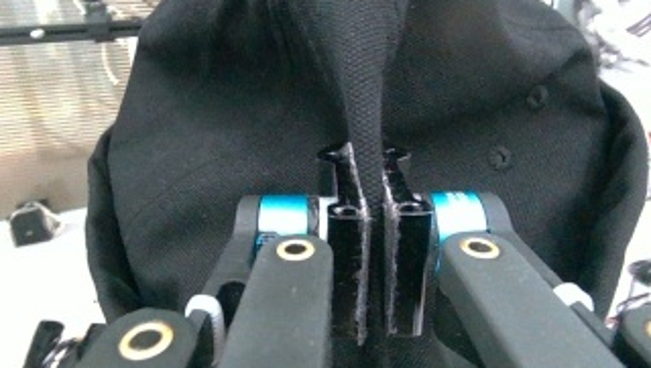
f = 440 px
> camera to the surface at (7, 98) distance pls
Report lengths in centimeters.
The surface at (7, 98) lies at roughly 204.1 cm from the camera.
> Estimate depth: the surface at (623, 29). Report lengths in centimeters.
Relative to the camera, the surface at (623, 29) sits at a depth of 254.7 cm.
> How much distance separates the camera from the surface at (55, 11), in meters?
From the lens, the surface at (55, 11) is about 1.817 m away.
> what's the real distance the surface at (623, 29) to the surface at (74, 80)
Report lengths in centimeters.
The distance separating the surface at (623, 29) and the surface at (74, 80) is roughly 301.4 cm.
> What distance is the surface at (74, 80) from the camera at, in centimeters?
Relative to the camera, the surface at (74, 80) sits at a depth of 210.0 cm.
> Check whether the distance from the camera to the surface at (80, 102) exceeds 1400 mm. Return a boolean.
true
